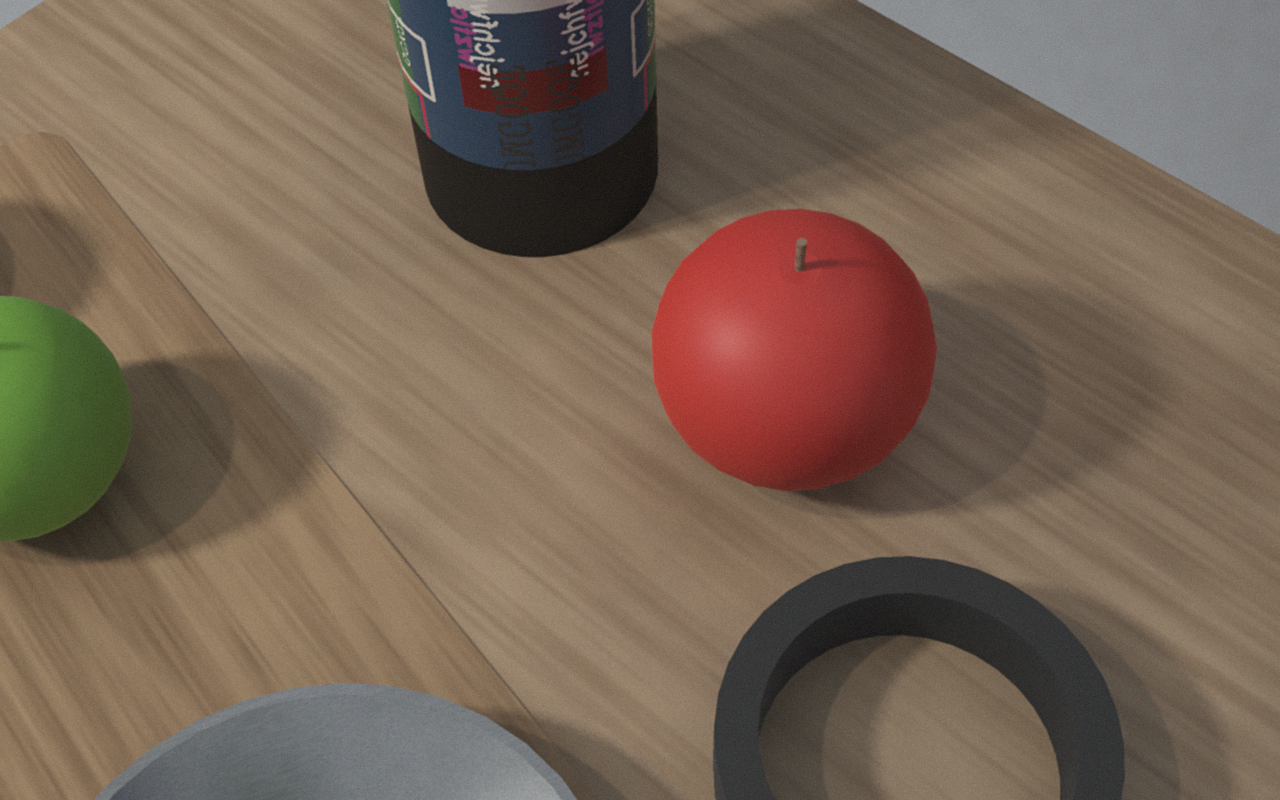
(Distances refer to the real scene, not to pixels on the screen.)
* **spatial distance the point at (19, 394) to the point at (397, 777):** 13.6 centimeters
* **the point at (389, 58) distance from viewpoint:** 55.7 centimeters
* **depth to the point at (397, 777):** 39.8 centimeters
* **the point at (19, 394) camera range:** 41.1 centimeters
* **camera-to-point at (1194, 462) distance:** 45.8 centimeters
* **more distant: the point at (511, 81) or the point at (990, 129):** The point at (990, 129)
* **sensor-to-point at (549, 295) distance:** 49.7 centimeters
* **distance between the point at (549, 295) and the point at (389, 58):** 11.9 centimeters
